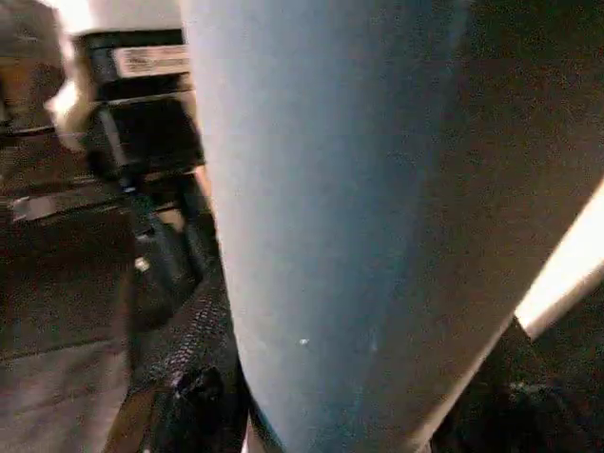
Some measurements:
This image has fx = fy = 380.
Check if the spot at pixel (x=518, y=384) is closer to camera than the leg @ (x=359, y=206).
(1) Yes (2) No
2
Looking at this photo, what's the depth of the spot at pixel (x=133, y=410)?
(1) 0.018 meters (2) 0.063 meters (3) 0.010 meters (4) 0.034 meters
2
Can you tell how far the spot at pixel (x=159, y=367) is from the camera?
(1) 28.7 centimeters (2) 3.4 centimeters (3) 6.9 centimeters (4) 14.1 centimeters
3
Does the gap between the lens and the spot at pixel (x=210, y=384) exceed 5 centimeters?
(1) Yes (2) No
1
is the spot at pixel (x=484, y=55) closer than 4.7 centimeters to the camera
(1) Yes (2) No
1
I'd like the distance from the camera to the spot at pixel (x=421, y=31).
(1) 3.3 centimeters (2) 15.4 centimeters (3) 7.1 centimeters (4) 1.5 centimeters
1
